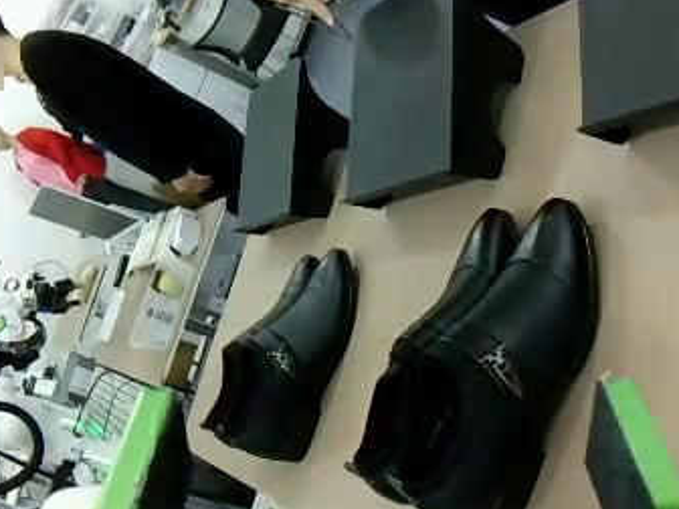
From the camera's viewpoint, the farther of the spot at pixel [148, 332] and the spot at pixel [496, 370] is the spot at pixel [148, 332].
The Euclidean distance from the spot at pixel [29, 140] to the spot at pixel [469, 59] measures 496.9 centimetres.
The direct distance between the spot at pixel [643, 287] and the spot at pixel [496, 370] works out to 12.5 centimetres.
